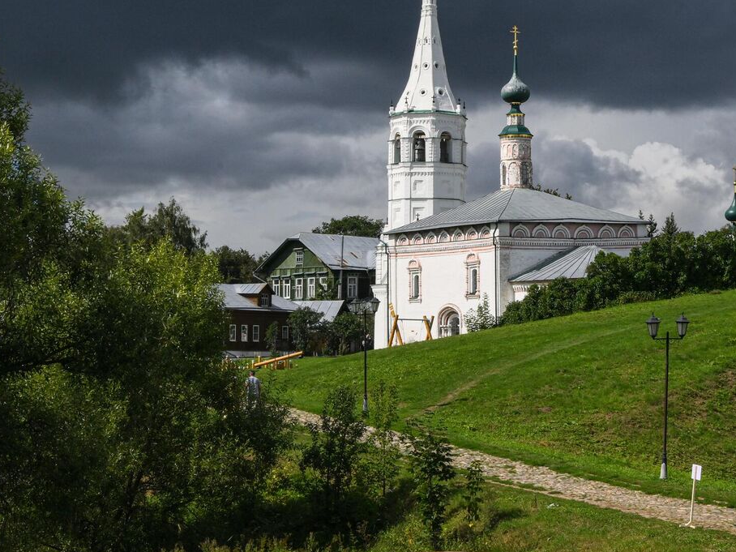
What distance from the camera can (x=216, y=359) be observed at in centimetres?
2388

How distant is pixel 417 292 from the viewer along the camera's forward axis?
72.0 meters

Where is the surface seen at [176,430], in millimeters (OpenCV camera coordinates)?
(-3619, 2944, 22954)

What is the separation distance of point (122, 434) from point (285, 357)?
1240 inches

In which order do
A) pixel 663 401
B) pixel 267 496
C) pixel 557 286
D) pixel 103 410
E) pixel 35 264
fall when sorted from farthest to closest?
1. pixel 557 286
2. pixel 663 401
3. pixel 267 496
4. pixel 103 410
5. pixel 35 264

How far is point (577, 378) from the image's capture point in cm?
3460

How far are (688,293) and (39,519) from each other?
4176 cm

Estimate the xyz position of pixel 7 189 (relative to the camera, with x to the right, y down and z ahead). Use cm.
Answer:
(-434, -106, 1485)

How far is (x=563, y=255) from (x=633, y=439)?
37511mm

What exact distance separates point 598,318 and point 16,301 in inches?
1367

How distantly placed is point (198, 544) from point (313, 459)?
2.65m

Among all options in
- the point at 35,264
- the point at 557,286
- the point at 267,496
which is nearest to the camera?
the point at 35,264

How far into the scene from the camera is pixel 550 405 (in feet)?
106

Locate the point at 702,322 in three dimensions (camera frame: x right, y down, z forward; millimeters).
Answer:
(11679, 1629, 39843)

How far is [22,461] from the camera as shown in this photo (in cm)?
1566

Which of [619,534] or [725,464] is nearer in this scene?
[619,534]

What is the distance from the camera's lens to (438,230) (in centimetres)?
7019

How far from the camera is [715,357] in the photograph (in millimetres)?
34361

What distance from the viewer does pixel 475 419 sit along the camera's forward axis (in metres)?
32.2

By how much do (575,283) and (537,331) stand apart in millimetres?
11417

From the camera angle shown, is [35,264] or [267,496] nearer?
[35,264]

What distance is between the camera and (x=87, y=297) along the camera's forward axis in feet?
55.0

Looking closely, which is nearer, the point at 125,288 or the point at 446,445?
the point at 125,288
